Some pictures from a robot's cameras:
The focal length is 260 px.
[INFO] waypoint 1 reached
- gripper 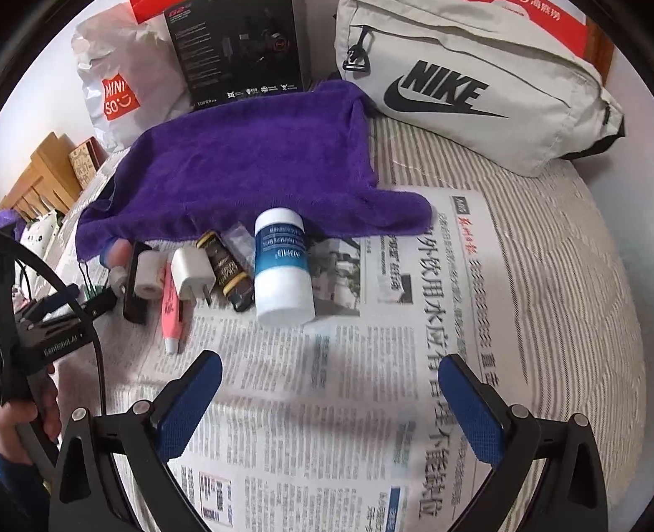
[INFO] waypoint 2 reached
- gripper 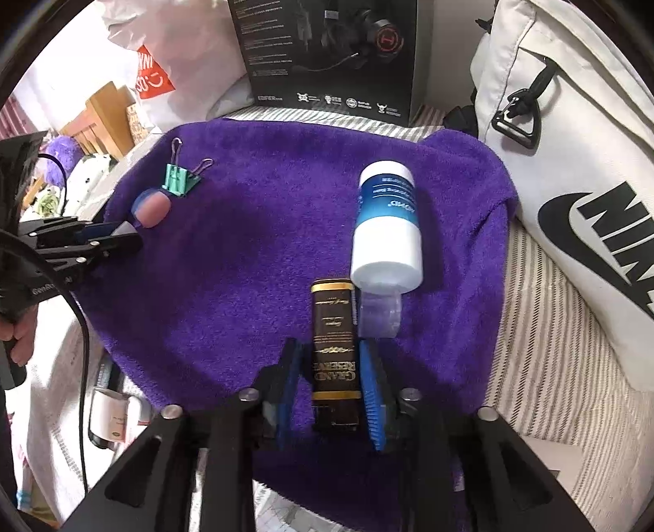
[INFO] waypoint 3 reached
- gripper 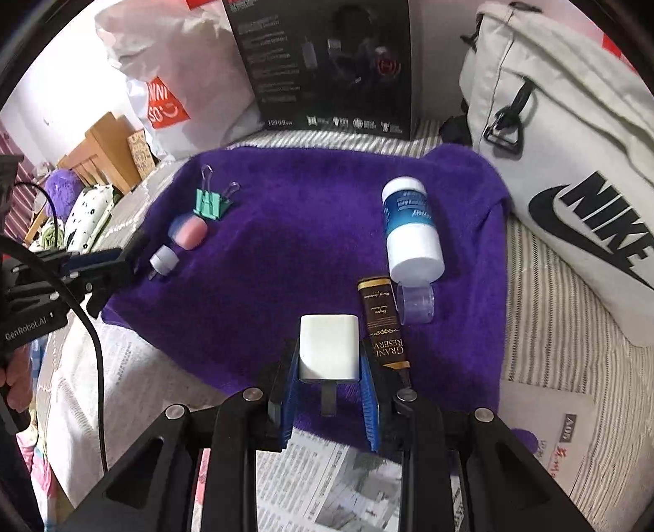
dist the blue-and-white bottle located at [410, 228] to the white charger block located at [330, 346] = 9.2 centimetres
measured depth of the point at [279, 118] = 31.8 centimetres
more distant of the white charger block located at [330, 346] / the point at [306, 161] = the point at [306, 161]
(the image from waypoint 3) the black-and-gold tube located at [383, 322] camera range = 15.1 centimetres
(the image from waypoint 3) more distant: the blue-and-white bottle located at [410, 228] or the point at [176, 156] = the point at [176, 156]
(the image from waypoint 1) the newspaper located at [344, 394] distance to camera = 13.7 centimetres
